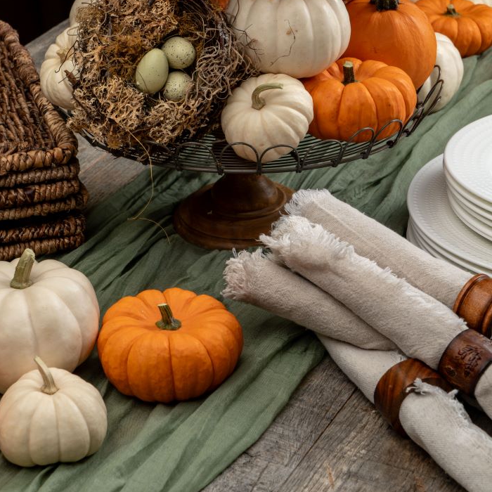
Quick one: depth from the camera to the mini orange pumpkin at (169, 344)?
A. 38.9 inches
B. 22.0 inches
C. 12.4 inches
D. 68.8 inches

A

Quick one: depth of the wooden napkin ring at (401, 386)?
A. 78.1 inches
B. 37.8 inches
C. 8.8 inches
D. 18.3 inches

B

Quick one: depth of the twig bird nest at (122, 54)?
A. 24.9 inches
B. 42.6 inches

B

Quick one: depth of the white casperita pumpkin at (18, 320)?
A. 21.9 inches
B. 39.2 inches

B

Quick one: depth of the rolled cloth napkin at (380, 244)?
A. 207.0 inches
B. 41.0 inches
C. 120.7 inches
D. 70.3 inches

B

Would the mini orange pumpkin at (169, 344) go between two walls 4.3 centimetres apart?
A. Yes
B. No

B

